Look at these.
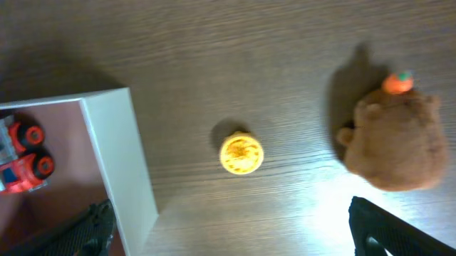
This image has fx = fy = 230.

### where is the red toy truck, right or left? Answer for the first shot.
left

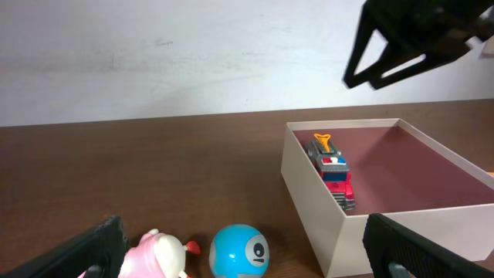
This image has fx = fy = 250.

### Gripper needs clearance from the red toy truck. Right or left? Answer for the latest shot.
left

